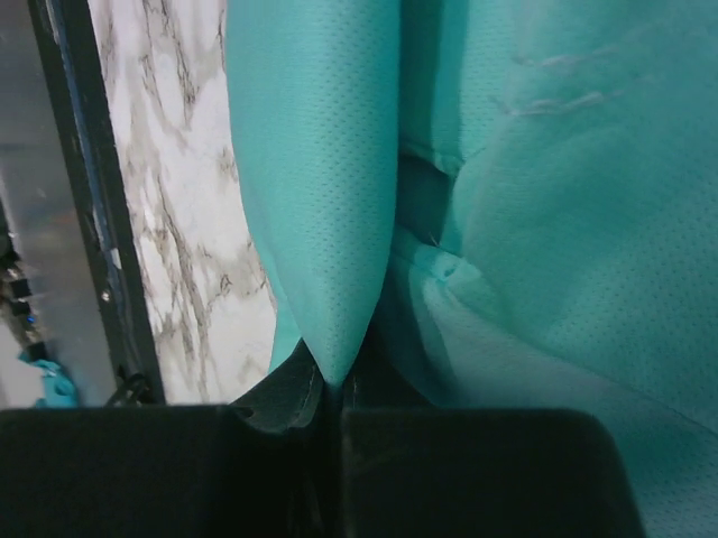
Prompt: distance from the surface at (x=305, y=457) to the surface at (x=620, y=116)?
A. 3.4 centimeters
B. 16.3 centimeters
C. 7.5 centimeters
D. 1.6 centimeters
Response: C

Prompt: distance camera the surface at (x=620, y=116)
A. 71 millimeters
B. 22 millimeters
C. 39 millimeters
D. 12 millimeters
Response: A

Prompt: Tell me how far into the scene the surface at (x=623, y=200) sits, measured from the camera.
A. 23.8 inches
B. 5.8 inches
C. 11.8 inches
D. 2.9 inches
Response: D

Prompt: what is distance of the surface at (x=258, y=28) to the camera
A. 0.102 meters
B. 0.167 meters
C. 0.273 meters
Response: A

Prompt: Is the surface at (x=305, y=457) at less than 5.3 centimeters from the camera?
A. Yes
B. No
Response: B

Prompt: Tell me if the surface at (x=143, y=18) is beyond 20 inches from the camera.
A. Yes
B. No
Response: B

